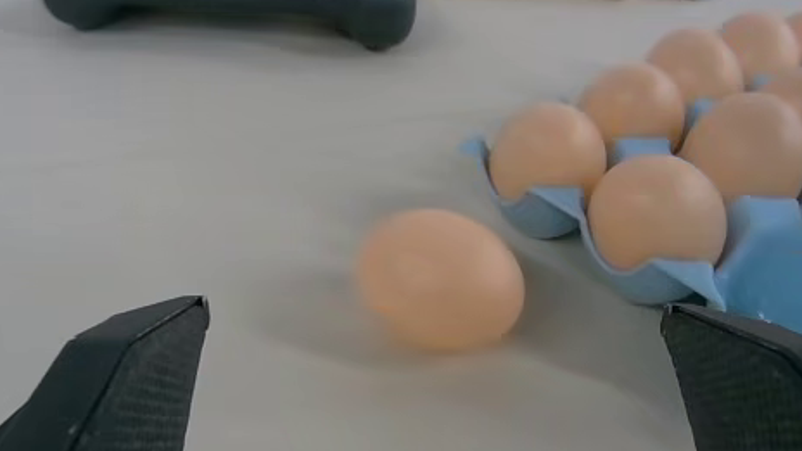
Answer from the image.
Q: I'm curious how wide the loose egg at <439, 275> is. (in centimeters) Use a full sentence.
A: In reality, the loose egg at <439, 275> is 4.6 centimeters wide.
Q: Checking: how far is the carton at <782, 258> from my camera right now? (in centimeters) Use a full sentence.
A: Looking through the camera, the carton at <782, 258> is about 19.1 centimeters away.
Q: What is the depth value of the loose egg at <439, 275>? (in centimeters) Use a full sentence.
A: The loose egg at <439, 275> lies at roughly 17.8 centimeters from the camera.
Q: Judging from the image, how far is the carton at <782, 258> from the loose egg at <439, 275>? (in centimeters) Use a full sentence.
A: The distance separating the carton at <782, 258> and the loose egg at <439, 275> is roughly 9.8 centimeters.
